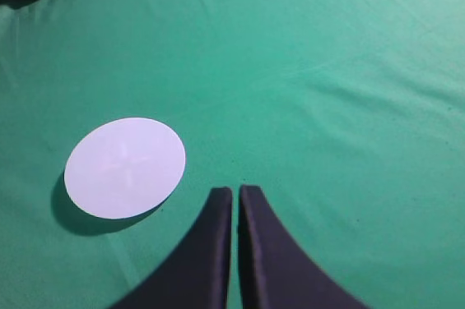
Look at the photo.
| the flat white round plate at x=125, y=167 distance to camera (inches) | 16.0 |
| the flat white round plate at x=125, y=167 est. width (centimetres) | 11.9 |
